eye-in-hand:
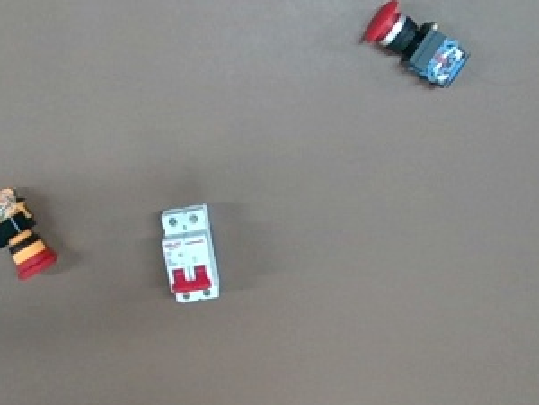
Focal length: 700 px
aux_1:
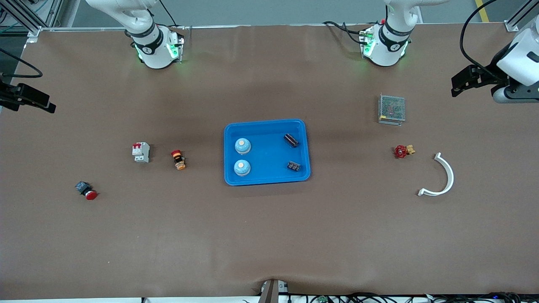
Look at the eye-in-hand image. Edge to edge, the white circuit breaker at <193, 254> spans 4.0 centimeters.
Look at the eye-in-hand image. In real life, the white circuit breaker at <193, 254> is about 7.8 centimeters long.
